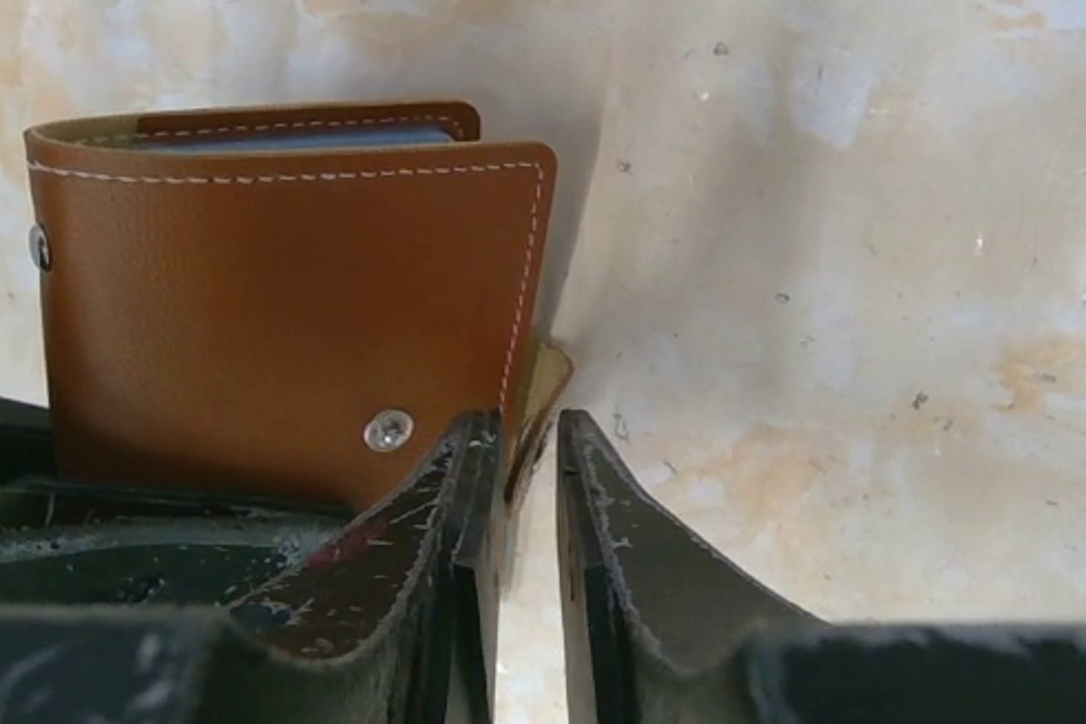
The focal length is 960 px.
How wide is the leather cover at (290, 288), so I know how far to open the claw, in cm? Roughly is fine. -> 8 centimeters
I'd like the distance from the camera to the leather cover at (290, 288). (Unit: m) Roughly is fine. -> 0.15 meters
